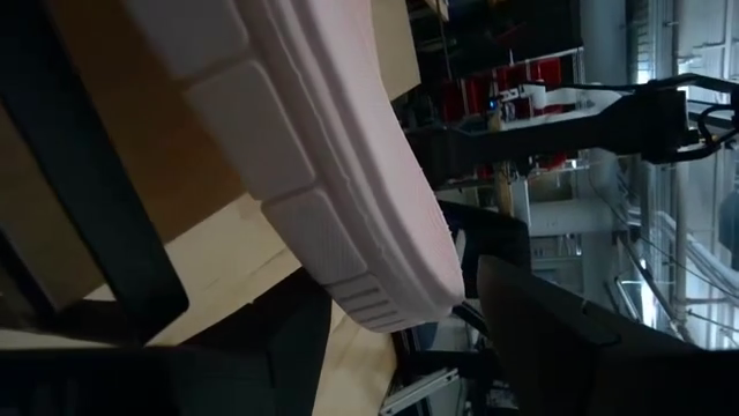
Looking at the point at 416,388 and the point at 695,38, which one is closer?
the point at 416,388

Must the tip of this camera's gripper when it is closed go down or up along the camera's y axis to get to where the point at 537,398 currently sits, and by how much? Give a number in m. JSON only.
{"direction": "down", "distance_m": 0.019}

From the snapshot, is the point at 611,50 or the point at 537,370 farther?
the point at 611,50

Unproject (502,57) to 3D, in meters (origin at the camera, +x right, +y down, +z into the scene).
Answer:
(1.427, -1.685, 4.058)

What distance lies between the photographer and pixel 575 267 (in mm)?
4607

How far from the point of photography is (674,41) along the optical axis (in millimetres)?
3688

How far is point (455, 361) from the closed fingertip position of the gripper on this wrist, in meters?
0.627

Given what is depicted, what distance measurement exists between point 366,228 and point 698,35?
4923 mm

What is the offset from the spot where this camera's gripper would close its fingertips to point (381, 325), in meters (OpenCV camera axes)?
(-0.008, 0.009, -0.016)

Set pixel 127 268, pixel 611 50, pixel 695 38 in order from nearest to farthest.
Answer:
pixel 127 268
pixel 695 38
pixel 611 50

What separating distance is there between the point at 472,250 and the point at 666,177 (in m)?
3.464

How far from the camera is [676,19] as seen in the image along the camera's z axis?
11.958 feet

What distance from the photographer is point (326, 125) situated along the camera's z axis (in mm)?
63

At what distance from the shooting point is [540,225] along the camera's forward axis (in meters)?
4.677

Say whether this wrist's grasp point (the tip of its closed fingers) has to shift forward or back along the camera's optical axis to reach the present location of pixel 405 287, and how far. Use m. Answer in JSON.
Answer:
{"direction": "back", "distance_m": 0.025}

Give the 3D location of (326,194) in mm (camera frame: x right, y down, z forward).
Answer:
(-9, -3, 70)

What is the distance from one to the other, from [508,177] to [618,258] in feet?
9.884

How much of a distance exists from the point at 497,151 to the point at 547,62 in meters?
4.290

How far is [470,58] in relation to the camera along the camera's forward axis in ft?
13.349

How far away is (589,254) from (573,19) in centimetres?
272.1

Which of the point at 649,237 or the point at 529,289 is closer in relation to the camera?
the point at 529,289

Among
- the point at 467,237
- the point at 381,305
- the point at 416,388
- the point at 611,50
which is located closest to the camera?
the point at 381,305

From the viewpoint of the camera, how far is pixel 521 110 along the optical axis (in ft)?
7.582

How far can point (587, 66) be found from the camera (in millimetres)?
4228

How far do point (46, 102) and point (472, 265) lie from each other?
7.739 feet

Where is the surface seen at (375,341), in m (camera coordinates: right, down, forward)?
(0.006, 0.213, 0.613)

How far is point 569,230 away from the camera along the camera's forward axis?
4.605 meters
